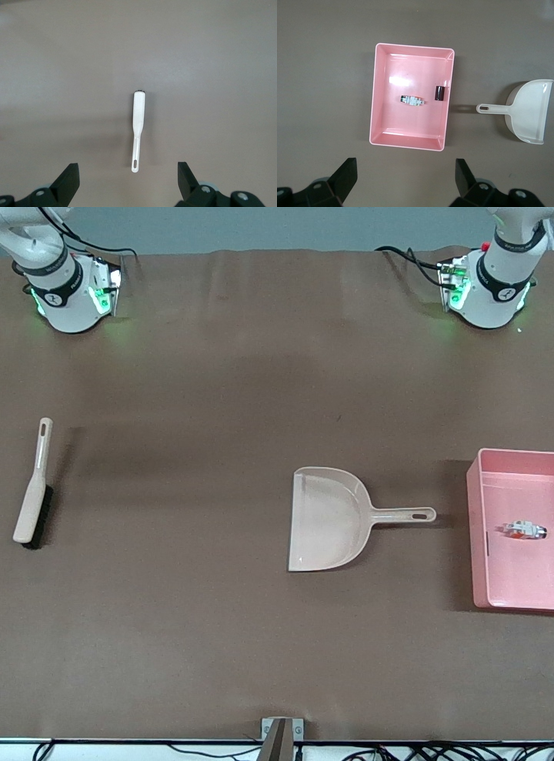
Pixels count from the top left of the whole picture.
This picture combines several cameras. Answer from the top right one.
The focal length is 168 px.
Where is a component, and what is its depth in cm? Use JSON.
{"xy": [413, 99], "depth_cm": 59.2}
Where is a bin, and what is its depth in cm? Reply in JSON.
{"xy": [379, 107], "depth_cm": 59.8}
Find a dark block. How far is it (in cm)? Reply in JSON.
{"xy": [439, 92], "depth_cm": 59.1}
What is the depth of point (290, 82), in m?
0.632
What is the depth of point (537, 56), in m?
0.597
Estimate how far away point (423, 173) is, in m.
0.646
